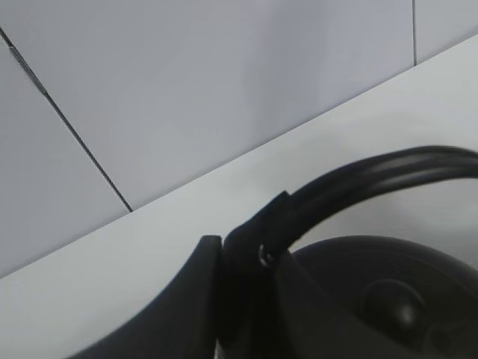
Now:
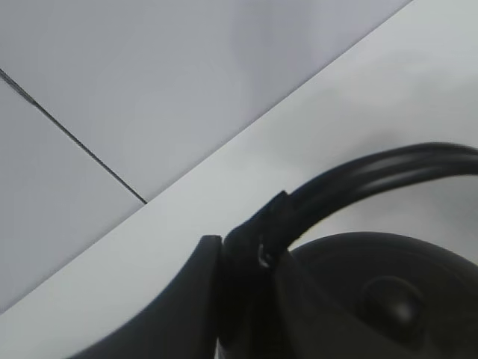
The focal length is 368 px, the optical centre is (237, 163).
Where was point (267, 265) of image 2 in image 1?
on the gripper
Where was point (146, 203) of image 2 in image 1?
[132, 211]
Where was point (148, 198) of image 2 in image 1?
[134, 207]
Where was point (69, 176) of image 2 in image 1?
[62, 172]
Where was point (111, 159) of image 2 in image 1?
[108, 163]
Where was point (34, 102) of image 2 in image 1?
[46, 95]
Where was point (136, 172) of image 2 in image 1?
[129, 179]
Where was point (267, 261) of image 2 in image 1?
on the gripper
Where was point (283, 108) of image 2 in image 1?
[281, 143]
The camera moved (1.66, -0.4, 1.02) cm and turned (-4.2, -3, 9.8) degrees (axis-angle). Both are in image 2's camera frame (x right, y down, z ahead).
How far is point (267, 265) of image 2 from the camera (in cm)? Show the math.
Same point in image 1: it moves with the camera, so can't triangulate
Depth ~ 9.5 cm
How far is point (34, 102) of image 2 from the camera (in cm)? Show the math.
Same point in image 1: (46, 95)
Lens distortion: small
Without the rotation = (46, 95) rotated by (4.2, 3, -9.8) degrees = (57, 101)
Disparity in x = 57 - 34 = 23 px
Pixels from centre = 57 - 237 = -180 px
Depth = (focal length * move right - pixels from centre * move ahead) / disparity = (368 * 1.66 - (-180) * 1.02) / 23 = (610.88 - (-183.6)) / 23 = 794.48 / 23 = 34.5 cm
